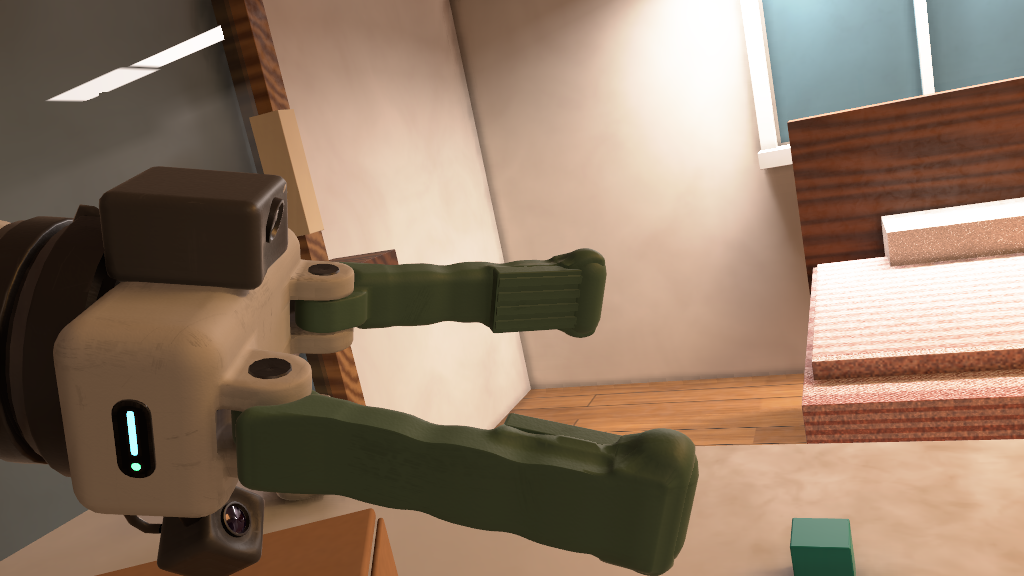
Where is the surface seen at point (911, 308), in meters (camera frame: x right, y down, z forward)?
(0.924, 0.047, 1.737)

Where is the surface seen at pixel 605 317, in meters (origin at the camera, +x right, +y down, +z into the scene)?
(0.403, 0.127, 3.235)

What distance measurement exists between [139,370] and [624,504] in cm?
10.1

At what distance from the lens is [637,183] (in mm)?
3035

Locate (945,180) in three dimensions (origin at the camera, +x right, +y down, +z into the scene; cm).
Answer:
(130.3, -32.3, 225.7)

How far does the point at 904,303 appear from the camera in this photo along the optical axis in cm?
178.3

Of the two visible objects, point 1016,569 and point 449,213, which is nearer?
point 1016,569

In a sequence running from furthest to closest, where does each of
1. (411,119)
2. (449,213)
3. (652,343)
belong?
(652,343), (449,213), (411,119)

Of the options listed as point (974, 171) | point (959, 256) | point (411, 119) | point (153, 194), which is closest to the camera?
point (153, 194)

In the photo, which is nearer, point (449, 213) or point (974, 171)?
point (974, 171)

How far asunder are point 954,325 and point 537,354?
2016mm

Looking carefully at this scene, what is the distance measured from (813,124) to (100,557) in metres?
2.275

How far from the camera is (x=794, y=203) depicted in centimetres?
283.0

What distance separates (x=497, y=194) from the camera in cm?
328.0

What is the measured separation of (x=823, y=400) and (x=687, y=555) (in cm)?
109.2

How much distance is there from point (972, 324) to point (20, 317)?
1.753m

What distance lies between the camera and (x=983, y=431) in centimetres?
132.8

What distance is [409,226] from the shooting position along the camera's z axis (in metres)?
2.659

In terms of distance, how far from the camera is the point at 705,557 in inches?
18.05

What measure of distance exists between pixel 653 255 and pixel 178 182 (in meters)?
2.981

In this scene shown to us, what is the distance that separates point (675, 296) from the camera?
309.5cm

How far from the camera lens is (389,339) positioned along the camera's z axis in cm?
246.9

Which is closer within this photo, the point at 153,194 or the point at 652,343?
the point at 153,194
